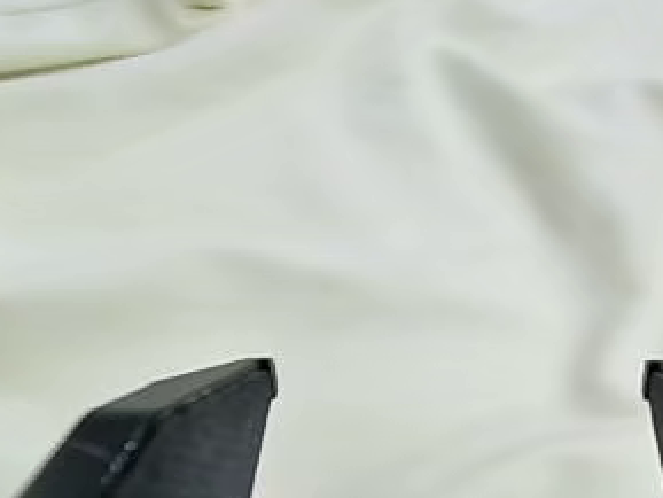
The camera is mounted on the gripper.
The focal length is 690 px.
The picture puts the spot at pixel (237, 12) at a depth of 294 millimetres.
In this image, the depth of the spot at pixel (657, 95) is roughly 269 millimetres.
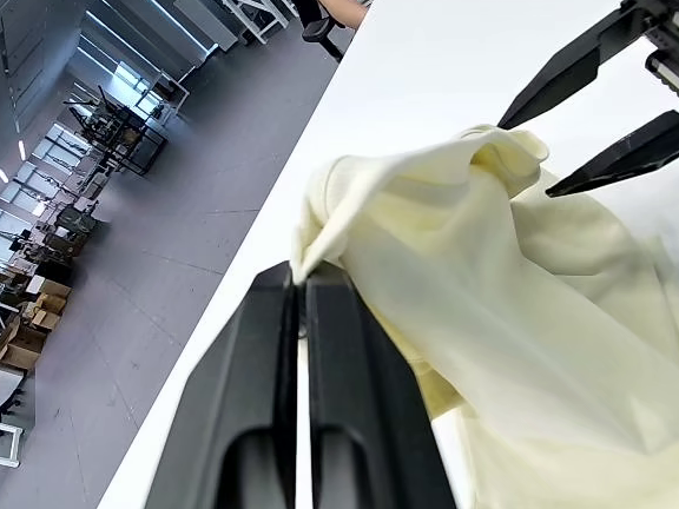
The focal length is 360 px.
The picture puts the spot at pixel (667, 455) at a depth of 164 millimetres.
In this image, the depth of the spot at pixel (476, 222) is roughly 155 millimetres.
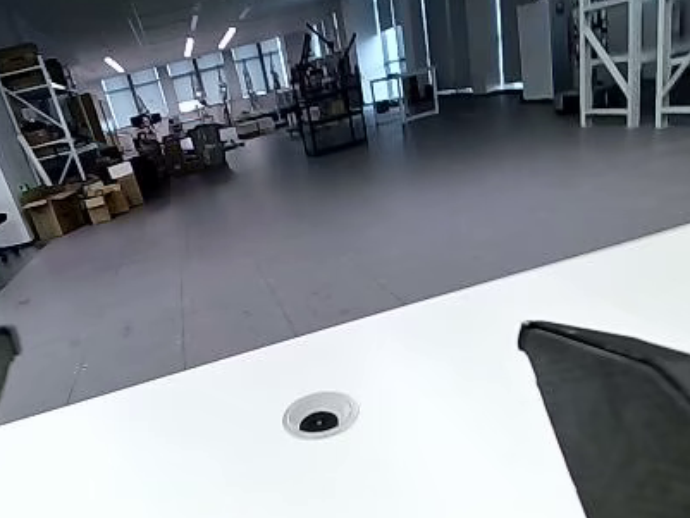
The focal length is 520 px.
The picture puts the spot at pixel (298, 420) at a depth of 420 millimetres.
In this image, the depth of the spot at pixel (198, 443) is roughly 417 millimetres.
